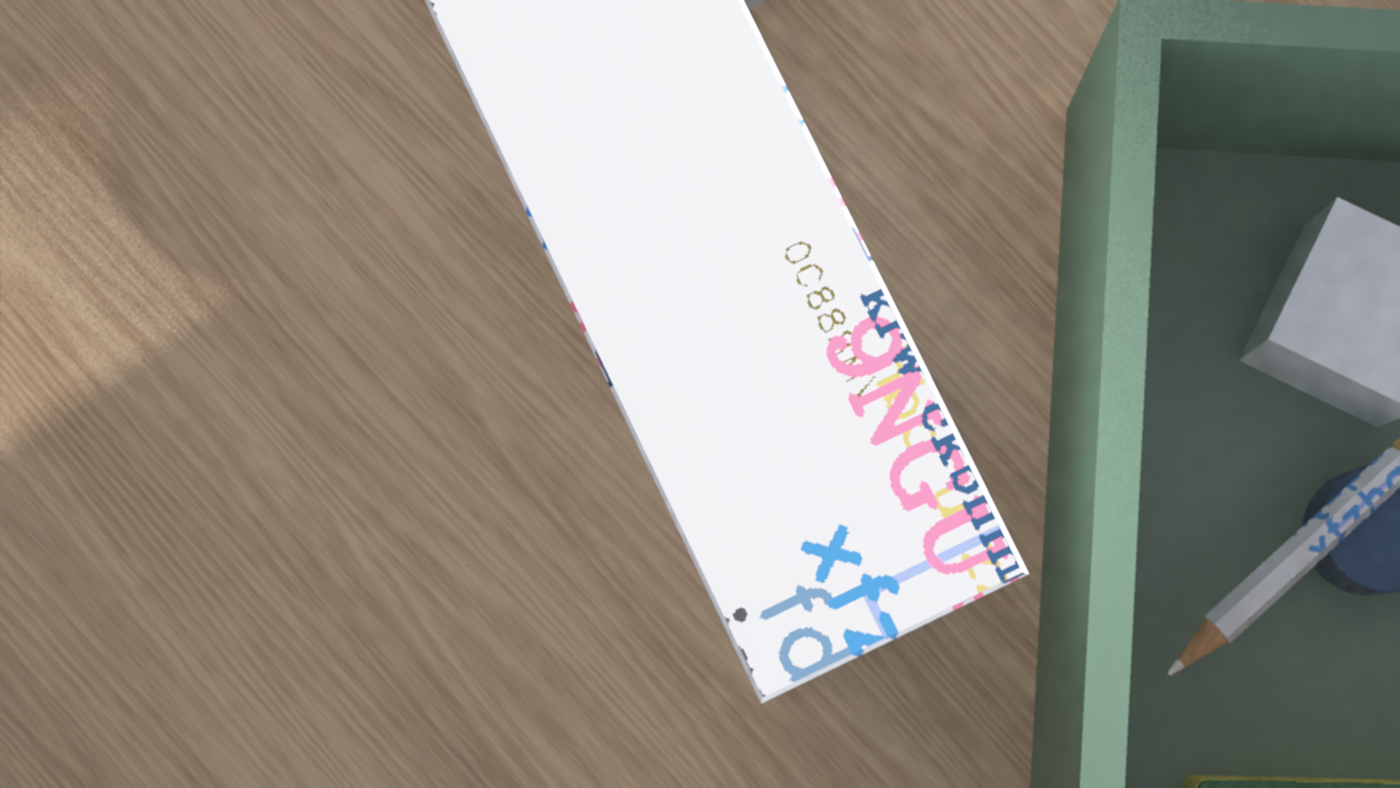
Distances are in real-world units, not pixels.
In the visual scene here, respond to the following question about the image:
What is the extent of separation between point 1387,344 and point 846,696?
181 millimetres

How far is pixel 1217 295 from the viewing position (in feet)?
2.238

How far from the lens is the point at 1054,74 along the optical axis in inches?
27.37

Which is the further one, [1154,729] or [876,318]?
[1154,729]

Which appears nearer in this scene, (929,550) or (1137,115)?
(929,550)

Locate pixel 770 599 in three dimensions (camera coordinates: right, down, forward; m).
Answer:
(0.013, 0.037, 0.420)

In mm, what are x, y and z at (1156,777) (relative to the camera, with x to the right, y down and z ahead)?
(130, 109, 667)

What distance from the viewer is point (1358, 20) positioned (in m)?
0.571

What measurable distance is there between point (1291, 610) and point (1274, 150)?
13.3 centimetres

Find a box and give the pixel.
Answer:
(735, 322)

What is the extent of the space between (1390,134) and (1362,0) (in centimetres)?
6.0

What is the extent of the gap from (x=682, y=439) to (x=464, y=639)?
27.5cm

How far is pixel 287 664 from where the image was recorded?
685 mm

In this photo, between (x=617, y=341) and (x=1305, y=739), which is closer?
(x=617, y=341)

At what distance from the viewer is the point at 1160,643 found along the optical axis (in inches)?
26.43

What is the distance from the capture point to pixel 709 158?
429 millimetres

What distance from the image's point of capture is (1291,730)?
667 millimetres

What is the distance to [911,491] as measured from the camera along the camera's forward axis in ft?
1.380
